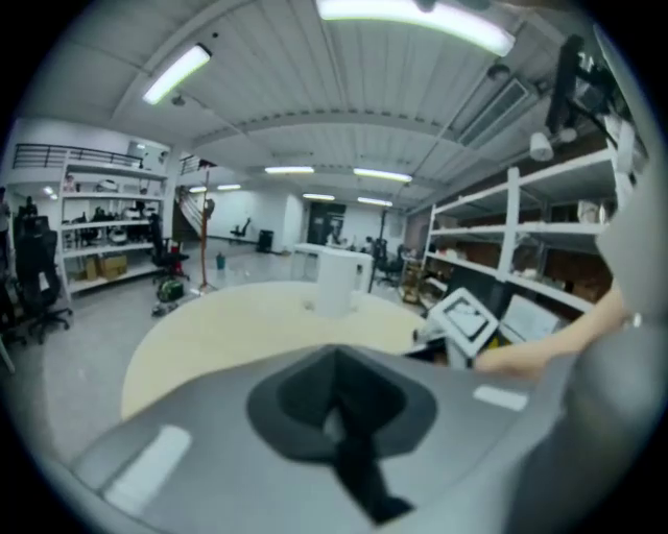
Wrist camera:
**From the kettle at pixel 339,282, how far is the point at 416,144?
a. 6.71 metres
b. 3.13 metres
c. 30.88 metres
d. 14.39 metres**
b

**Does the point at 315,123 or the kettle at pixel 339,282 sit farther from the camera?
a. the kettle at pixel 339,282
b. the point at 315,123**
b

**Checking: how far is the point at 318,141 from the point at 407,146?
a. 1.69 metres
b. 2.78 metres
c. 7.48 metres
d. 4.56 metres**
a

